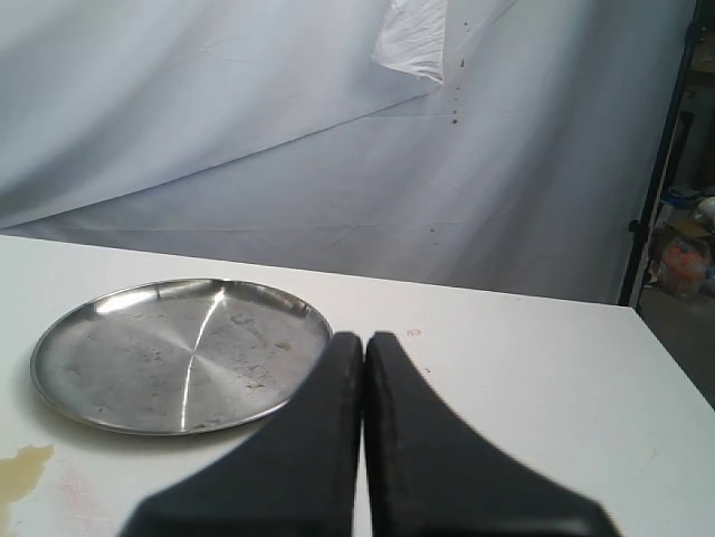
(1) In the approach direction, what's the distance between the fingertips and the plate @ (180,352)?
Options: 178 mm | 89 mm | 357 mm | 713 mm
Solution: 357 mm
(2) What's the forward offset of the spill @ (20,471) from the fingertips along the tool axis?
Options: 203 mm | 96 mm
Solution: 203 mm
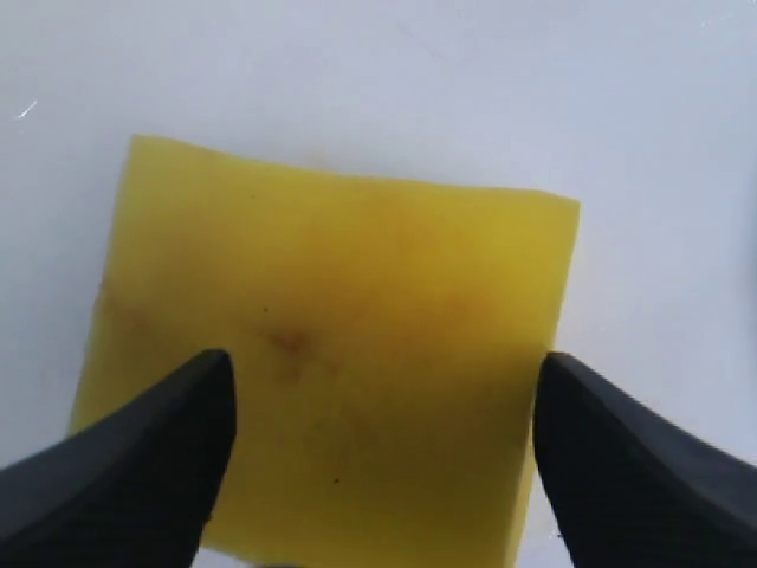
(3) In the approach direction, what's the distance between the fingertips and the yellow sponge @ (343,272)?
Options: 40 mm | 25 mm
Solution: 25 mm
